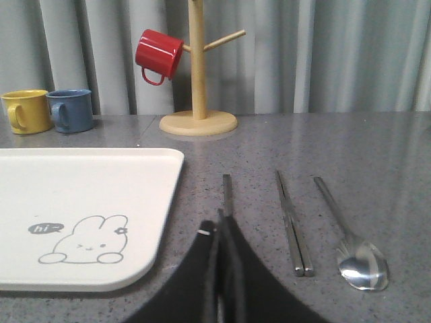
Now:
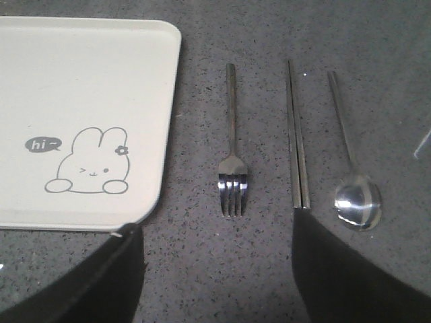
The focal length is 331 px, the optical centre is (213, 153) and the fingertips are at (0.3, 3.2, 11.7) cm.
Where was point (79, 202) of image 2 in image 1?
[70, 271]
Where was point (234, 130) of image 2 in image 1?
[231, 214]
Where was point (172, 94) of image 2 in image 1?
[173, 191]
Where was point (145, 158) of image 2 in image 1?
[143, 235]
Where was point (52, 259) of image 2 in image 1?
[30, 322]
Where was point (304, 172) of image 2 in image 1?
[302, 242]
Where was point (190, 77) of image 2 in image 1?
[190, 182]
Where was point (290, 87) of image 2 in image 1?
[281, 187]
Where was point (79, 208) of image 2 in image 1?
[70, 276]
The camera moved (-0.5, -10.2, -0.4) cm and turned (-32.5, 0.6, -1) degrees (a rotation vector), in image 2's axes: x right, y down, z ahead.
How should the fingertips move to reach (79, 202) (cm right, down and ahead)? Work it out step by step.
Same point in image 1: (70, 271)
Lens distortion: small
With the camera's turn undone = (70, 271) rotated by (32.5, -0.6, 1) degrees = (70, 75)
Shift in y = 75 − 202 = -127 px
Pixels from centre = 75 − 153 = -78 px
Depth = (focal length × move down − pixels from centre × move ahead) / shift = (331 × (-10.2) − (-78) × (-0.4)) / (-127) = (-3376.2 − 31.2) / (-127) = -3407.4 / (-127) = 26.8 cm
Right of the camera = (x − centre x) × depth / focal length = (79 − 213) × 26.8 / 331 = -10.8 cm
Down from the camera = (y − centre y) × depth / focal length = (202 − 153) × 26.8 / 331 = 4.0 cm
Offset = (right, down, depth) − fingertips = (-10.8, 4.0, 26.8) − (0.3, 3.2, 11.7) = (-11.1, 0.8, 15.1) cm
Would closing now pinch that exact spot? no
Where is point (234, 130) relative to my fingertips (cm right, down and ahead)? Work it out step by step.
Same point in image 1: (231, 214)
Lens distortion: small
With the camera's turn undone = (231, 214) rotated by (32.5, -0.6, 1) degrees = (229, 19)
Shift in y = 19 − 130 = -111 px
Pixels from centre = 19 − 153 = -134 px
Depth = (focal length × move down − pixels from centre × move ahead) / shift = (331 × (-10.2) − (-134) × (-0.4)) / (-111) = (-3376.2 − 53.6) / (-111) = -3429.8 / (-111) = 30.9 cm
Right of the camera = (x − centre x) × depth / focal length = (234 − 213) × 30.9 / 331 = 2.0 cm
Down from the camera = (y − centre y) × depth / focal length = (130 − 153) × 30.9 / 331 = -2.1 cm
Offset = (right, down, depth) − fingertips = (2.0, -2.1, 30.9) − (0.3, 3.2, 11.7) = (1.7, -5.3, 19.2) cm
Would closing now pinch that exact spot? no
